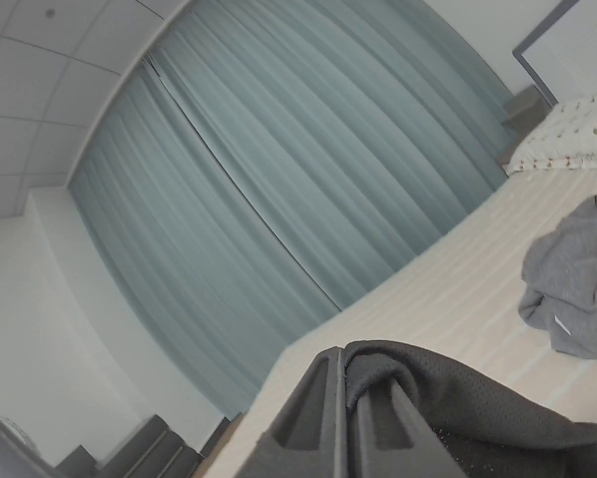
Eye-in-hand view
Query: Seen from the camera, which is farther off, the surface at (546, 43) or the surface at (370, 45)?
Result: The surface at (370, 45)
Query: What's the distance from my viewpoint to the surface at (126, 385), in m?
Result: 1.82 m
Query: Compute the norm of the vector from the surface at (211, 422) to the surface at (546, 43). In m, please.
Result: 3.46 m
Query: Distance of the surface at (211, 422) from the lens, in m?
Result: 2.08 m
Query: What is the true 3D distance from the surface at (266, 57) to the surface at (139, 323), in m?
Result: 2.45 m
